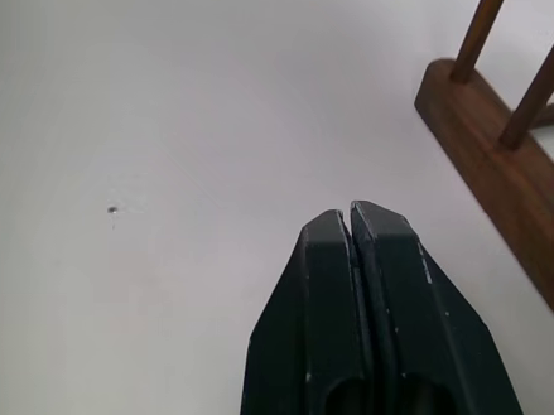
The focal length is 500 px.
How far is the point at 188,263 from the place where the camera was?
158mm

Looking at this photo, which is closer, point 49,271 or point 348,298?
point 348,298

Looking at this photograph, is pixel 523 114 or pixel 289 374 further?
pixel 523 114

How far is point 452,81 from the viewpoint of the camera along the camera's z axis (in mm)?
196

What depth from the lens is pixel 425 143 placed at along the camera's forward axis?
19.9 centimetres

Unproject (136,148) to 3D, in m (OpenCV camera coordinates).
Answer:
(-0.051, -0.022, 0.185)

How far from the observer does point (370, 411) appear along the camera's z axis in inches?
2.52

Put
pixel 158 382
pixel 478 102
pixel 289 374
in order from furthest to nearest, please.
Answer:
1. pixel 478 102
2. pixel 158 382
3. pixel 289 374

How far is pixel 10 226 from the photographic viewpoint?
0.163 m

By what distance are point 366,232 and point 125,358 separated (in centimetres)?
8.9

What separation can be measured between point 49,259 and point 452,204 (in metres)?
0.137

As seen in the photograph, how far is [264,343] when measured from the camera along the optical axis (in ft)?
0.219

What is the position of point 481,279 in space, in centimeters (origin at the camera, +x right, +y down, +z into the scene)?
(6.8, 2.4, 16.2)

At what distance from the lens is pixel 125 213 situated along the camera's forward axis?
16.8cm

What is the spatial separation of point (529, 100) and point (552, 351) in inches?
3.30

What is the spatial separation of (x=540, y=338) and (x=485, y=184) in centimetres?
5.6

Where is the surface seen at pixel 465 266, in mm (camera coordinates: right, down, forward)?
(63, 20, 165)

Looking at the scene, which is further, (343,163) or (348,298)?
(343,163)

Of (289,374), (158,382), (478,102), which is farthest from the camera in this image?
(478,102)

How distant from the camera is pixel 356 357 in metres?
0.061

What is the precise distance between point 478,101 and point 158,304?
139 millimetres

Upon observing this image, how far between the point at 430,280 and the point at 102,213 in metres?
0.125

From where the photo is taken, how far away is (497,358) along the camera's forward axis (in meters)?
0.063
